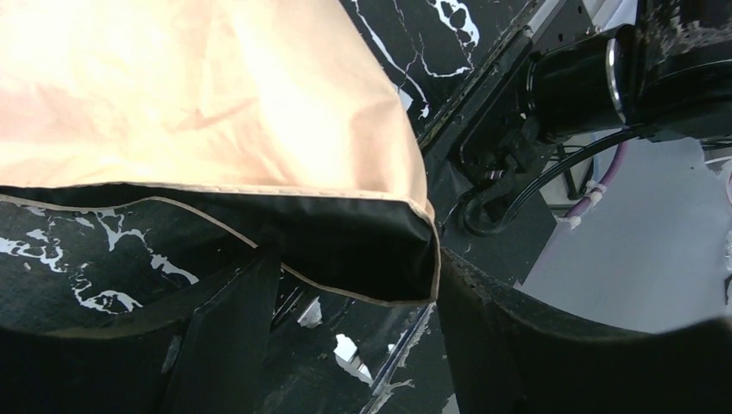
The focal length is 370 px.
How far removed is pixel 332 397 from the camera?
193 mm

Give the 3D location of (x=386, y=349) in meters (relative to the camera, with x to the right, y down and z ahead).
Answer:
(0.015, 0.078, 0.210)

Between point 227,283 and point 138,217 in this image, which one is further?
point 138,217

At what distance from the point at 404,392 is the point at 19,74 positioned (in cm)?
22.2

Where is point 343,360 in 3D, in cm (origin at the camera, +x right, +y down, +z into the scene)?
(-0.8, 7.9, 19.6)

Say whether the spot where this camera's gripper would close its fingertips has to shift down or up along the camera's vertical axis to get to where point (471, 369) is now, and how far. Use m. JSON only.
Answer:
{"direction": "down", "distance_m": 0.024}

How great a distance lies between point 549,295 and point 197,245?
0.258m

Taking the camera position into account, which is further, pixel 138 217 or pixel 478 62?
pixel 478 62

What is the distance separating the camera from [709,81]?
0.166m

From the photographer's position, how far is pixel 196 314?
0.080m

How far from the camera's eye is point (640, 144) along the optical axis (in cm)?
36.9

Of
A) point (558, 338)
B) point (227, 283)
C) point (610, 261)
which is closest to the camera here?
point (558, 338)

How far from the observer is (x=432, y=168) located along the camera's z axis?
0.753 feet

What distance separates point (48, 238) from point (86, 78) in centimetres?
5.9

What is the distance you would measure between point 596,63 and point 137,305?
0.878ft

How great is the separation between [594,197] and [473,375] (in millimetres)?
281

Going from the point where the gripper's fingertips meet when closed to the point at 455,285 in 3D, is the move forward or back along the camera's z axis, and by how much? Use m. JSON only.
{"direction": "back", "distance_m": 0.035}

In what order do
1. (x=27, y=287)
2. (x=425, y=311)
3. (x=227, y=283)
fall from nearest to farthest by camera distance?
(x=227, y=283) → (x=27, y=287) → (x=425, y=311)

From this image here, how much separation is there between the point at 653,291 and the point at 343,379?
36.7cm

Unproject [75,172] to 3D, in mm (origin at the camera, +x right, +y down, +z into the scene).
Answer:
(-90, -12, 117)

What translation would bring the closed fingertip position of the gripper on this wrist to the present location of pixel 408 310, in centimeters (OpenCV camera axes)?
(3.1, 4.1, 6.9)

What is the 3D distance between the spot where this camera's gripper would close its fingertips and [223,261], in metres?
0.059

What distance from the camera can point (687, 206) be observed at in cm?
43.1

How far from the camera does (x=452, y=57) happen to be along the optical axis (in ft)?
0.775

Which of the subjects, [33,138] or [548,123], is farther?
[548,123]

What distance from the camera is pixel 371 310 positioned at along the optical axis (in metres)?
0.206

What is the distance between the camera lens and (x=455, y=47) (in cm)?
23.8
